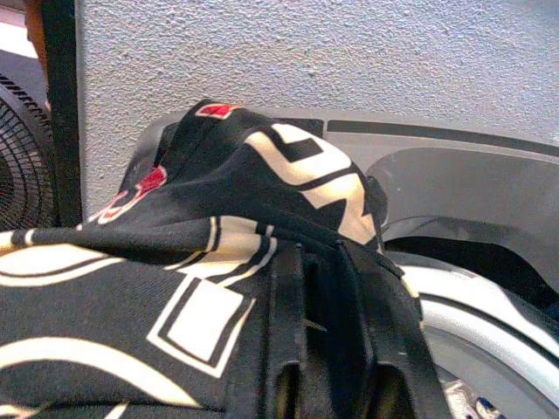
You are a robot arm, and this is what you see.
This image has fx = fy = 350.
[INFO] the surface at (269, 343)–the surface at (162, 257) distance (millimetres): 43
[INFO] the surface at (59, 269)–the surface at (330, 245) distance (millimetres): 71
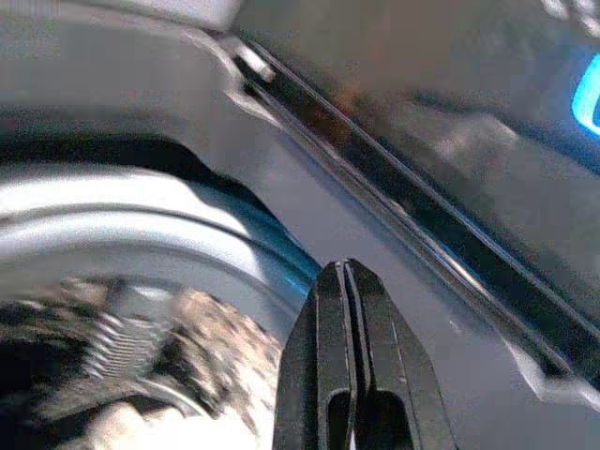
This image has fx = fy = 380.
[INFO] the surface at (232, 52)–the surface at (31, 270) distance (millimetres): 228
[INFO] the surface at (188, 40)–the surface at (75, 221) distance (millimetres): 162
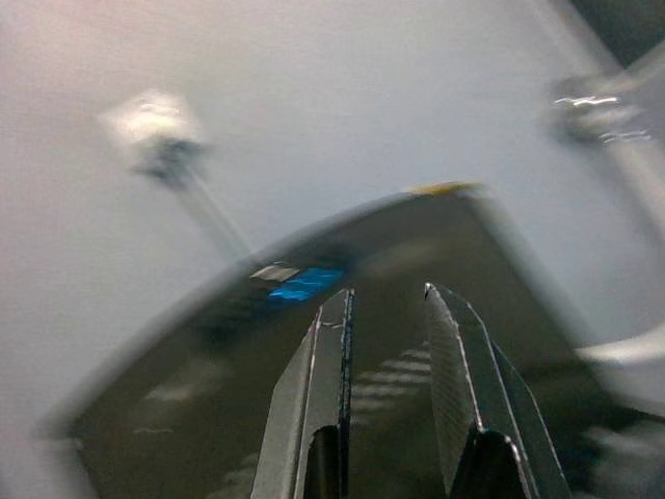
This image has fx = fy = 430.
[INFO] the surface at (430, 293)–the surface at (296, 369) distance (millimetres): 43
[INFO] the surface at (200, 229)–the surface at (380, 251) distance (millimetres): 308
